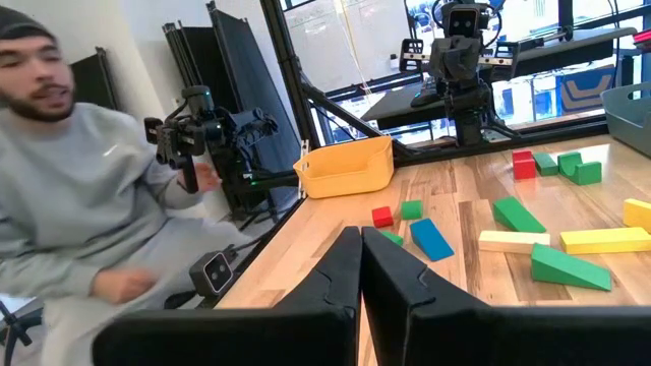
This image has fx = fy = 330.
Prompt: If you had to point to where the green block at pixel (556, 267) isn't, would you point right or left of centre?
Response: left

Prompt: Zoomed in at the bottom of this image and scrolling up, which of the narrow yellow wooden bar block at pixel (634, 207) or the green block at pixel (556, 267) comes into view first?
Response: the green block

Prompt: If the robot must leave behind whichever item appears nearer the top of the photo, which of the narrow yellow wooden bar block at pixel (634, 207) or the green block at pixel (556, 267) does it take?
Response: the green block

